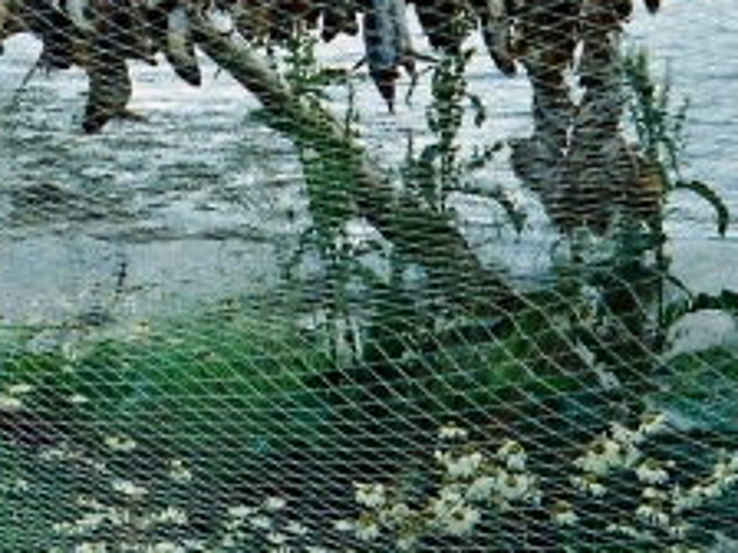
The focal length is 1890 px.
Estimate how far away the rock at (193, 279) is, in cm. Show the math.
Edges: (120, 278), (283, 266)
True span ~ 30.9 cm
Span in pixels = sqrt((283 - 120)**2 + (278 - 266)**2) = 163 px
Depth = focal length * true span / span in pixels = 1890 * 30.9 / 163 = 358.3 cm
